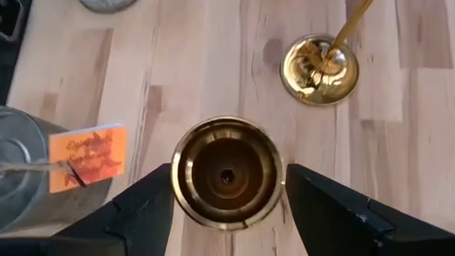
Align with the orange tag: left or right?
left

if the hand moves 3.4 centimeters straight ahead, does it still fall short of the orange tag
Yes

